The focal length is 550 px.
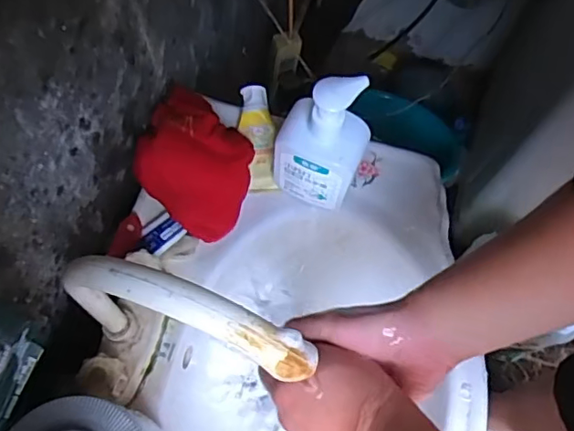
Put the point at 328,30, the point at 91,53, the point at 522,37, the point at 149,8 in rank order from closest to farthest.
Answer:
the point at 91,53 < the point at 149,8 < the point at 522,37 < the point at 328,30

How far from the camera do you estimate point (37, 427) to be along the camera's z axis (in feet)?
1.285

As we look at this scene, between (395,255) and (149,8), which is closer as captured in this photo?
(149,8)

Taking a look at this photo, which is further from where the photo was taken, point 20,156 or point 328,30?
point 328,30

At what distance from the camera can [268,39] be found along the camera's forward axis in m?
1.046

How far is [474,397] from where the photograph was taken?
0.535 m

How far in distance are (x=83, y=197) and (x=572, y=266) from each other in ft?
1.324

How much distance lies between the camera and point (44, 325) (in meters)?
0.500

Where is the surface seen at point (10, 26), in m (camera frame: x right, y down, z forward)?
(-0.180, -0.122, 0.356)

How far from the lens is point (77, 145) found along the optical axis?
475 mm

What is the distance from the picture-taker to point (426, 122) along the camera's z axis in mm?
1443

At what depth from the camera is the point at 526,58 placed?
96.2 cm

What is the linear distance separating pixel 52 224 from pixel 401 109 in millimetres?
1104

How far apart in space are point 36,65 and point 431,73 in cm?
138.5

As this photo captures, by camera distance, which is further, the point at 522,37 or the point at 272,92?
the point at 272,92

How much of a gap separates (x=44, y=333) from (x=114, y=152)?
0.187m

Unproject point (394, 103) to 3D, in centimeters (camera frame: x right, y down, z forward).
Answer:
(28.7, -29.8, 146.1)

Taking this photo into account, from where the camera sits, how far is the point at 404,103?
146.1cm

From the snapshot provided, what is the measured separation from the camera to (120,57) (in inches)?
20.19

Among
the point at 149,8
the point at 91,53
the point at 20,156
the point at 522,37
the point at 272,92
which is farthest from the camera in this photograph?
the point at 272,92

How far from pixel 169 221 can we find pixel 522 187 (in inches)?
29.84

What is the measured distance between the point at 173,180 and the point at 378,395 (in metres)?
0.287

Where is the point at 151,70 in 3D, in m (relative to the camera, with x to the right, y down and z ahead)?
(-0.144, -0.155, 0.586)
